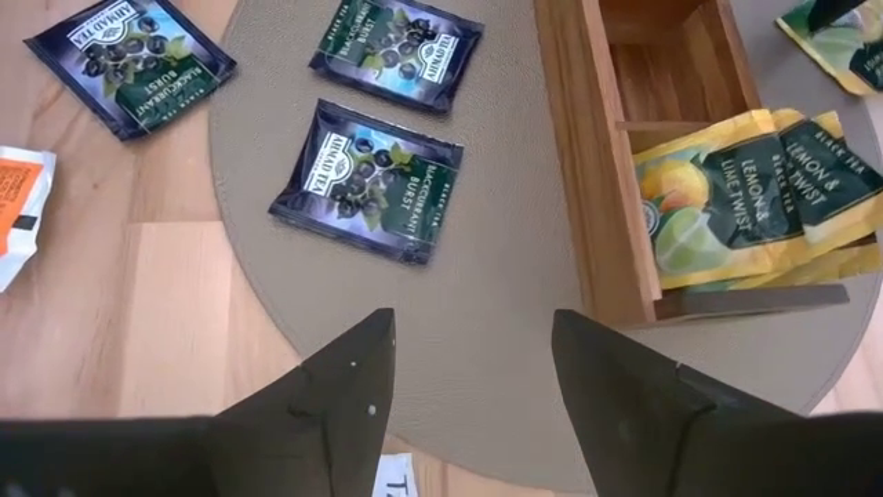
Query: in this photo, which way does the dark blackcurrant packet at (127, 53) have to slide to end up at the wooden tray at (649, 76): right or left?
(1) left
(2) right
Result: (2) right
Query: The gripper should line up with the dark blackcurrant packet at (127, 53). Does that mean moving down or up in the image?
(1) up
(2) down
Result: (1) up
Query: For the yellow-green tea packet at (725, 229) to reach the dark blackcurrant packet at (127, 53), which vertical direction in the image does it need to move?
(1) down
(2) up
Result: (2) up
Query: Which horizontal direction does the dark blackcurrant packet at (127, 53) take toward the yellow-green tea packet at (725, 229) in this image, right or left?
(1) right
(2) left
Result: (1) right
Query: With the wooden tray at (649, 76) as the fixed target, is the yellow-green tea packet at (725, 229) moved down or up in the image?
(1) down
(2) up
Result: (2) up
